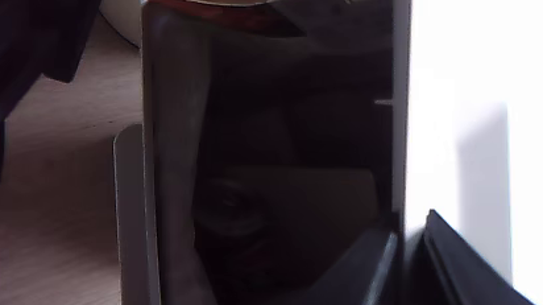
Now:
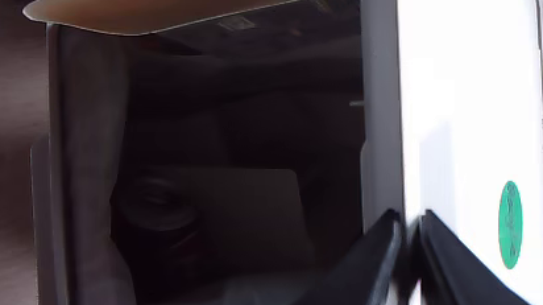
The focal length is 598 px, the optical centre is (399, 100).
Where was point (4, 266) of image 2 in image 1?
[54, 272]
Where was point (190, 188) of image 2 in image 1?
[257, 190]
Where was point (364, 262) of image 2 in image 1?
on the gripper
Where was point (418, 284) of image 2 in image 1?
moved
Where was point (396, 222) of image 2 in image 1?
on the gripper
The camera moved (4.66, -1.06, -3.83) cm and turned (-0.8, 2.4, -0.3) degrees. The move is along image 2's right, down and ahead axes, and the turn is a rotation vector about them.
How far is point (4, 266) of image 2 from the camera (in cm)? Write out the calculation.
Match in image 1: (54, 272)
Lens distortion: small
With the camera's turn undone = (54, 272) rotated by (0.8, -2.4, 0.3) degrees = (20, 265)
Shift in x = 20 - 4 = 16 px
Pixels from centre = 20 - 399 = -379 px
Depth = (focal length * move right - pixels from centre * move ahead) / shift = (598 * 4.66 - (-379) * (-3.83)) / 16 = (2786.68 - 1451.57) / 16 = 1335.11 / 16 = 83.4 cm
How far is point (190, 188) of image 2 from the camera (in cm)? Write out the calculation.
Match in image 1: (257, 190)
Lens distortion: small
With the camera's turn undone = (257, 190) rotated by (0.8, -2.4, 0.3) degrees = (230, 182)
Shift in x = 230 - 190 = 40 px
Pixels from centre = 230 - 399 = -169 px
Depth = (focal length * move right - pixels from centre * move ahead) / shift = (598 * 4.66 - (-169) * (-3.83)) / 40 = (2786.68 - 647.27) / 40 = 2139.41 / 40 = 53.5 cm
